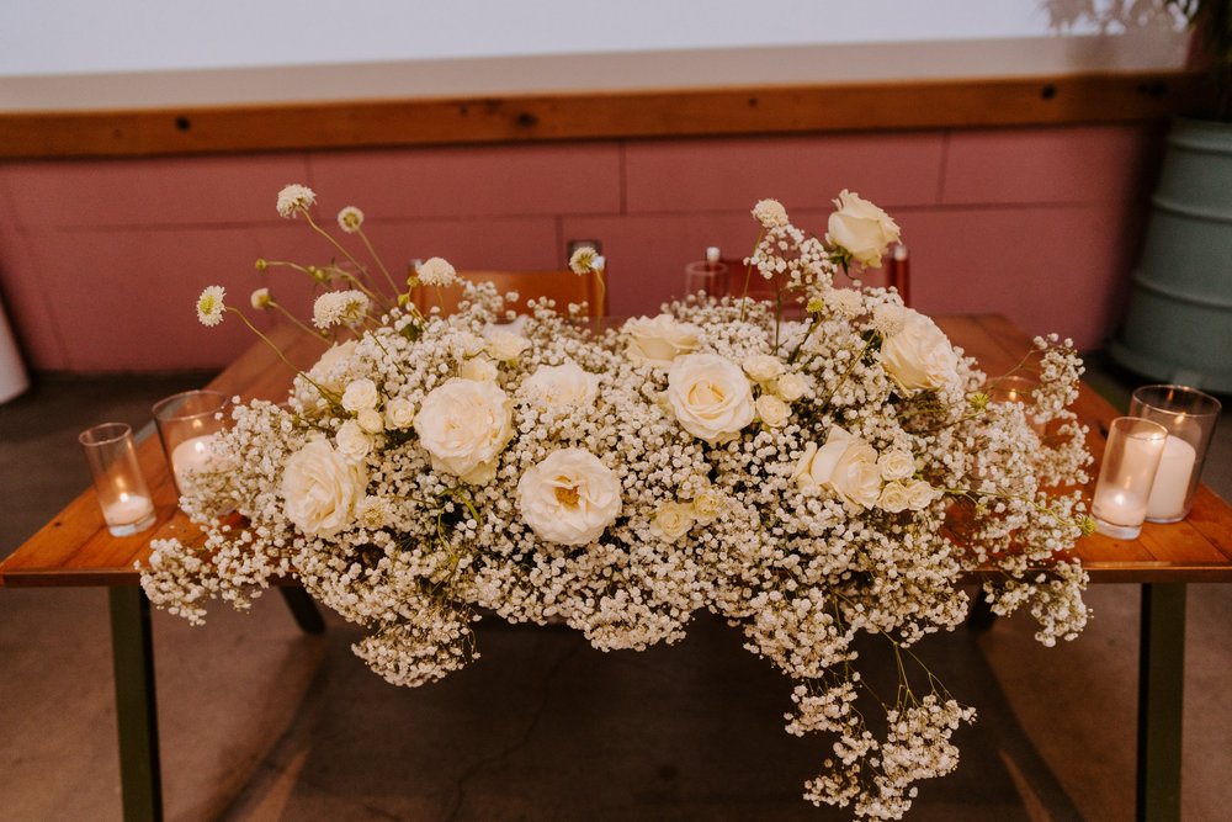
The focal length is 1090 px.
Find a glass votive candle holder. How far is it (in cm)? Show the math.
Location: (1179, 445)
Opposite edges: (1174, 521), (1179, 386)
Span in pixels = sqrt((1179 - 1174)^2 + (521 - 386)^2) = 135 px
Real span: about 13.8 cm
Distance = focal length * real span / span in pixels = 1090 * 13.8 / 135 = 111.4 cm
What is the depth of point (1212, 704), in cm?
156.2
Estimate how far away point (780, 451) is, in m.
0.967
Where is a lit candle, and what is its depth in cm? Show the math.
Location: (1172, 481)
Opposite edges: (1162, 519), (1182, 439)
Span in pixels = sqrt((1182 - 1162)^2 + (519 - 439)^2) = 82 px
Real span: about 8.3 cm
Distance = focal length * real span / span in pixels = 1090 * 8.3 / 82 = 110.3 cm
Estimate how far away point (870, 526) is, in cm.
96.3
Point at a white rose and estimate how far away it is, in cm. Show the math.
Location: (569, 497)
Opposite edges: (518, 500), (619, 493)
Span in pixels = sqrt((619 - 518)^2 + (500 - 493)^2) = 101 px
Real span: about 8.6 cm
Distance = focal length * real span / span in pixels = 1090 * 8.6 / 101 = 92.8 cm
